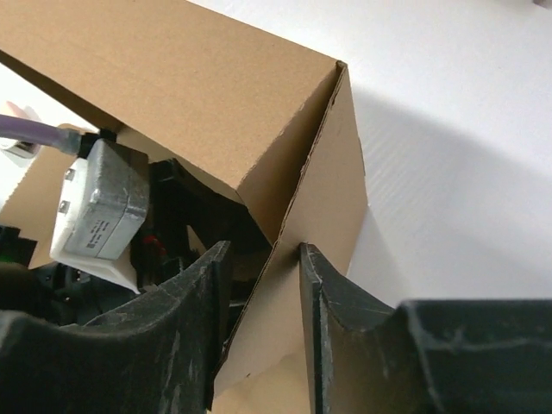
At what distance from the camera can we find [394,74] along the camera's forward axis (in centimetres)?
31.6

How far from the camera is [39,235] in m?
0.36

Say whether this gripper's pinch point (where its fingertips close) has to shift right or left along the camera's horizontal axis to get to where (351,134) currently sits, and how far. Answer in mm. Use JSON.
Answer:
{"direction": "right", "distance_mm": 38}

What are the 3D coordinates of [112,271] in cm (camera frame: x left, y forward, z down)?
(8.0, 18.3, 3.1)

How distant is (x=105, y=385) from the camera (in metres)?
0.05

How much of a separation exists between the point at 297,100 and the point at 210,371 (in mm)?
91

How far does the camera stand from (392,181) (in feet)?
0.97

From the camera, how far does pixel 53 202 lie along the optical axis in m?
0.37

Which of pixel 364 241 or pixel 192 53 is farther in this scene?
pixel 364 241

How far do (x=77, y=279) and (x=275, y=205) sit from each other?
0.521 feet

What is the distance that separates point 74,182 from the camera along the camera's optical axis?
0.541 feet

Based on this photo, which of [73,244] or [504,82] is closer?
[73,244]

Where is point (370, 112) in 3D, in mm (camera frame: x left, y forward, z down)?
(-80, 314, -80)

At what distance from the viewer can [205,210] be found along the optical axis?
0.25 meters

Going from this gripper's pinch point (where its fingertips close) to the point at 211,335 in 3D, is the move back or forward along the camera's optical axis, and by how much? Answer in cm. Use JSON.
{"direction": "back", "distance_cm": 3.6}

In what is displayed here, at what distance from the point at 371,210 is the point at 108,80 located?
214 mm

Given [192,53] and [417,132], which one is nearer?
[192,53]

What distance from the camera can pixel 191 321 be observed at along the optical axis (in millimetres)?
90

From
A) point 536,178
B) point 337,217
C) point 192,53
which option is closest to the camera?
point 192,53

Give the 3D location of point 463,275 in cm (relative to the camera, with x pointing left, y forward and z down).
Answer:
(-13.5, 26.7, 4.9)

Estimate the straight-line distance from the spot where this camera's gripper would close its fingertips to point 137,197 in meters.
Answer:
0.06

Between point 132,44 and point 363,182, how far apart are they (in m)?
0.15

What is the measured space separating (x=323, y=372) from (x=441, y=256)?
0.706ft

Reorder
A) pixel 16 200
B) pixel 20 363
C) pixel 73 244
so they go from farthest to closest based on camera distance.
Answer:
pixel 16 200 → pixel 73 244 → pixel 20 363

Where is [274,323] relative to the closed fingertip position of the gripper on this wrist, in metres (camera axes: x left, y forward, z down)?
(-0.003, 0.010, 0.032)

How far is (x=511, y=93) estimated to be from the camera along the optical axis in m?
0.29
